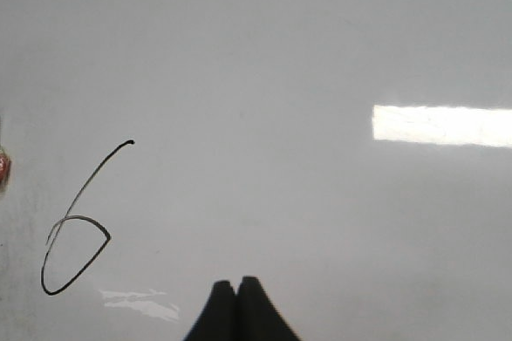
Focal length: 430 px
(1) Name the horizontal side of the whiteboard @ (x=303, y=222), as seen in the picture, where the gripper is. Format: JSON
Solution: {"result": "left"}
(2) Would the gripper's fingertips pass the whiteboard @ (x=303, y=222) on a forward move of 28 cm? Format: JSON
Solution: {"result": true}
